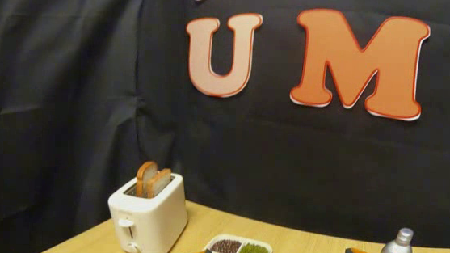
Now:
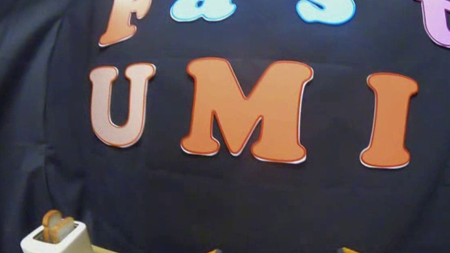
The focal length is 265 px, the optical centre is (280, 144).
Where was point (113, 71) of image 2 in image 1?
[214, 22]
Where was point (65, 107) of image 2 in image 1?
[158, 60]
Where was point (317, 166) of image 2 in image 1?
[429, 126]
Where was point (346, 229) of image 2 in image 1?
[446, 196]
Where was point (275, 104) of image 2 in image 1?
[391, 58]
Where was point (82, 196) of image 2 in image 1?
[172, 148]
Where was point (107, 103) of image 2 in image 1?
[207, 54]
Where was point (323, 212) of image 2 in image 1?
[429, 176]
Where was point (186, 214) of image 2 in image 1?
[288, 168]
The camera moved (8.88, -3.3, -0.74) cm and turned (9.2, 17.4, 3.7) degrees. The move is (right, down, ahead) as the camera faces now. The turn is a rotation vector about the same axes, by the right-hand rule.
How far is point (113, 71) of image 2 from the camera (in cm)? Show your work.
In image 1: (214, 22)
Lens distortion: too large to triangulate
Depth ≈ 73.5 cm
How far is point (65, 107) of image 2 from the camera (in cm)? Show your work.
In image 1: (158, 60)
Lens distortion: too large to triangulate
Depth ≈ 76.5 cm
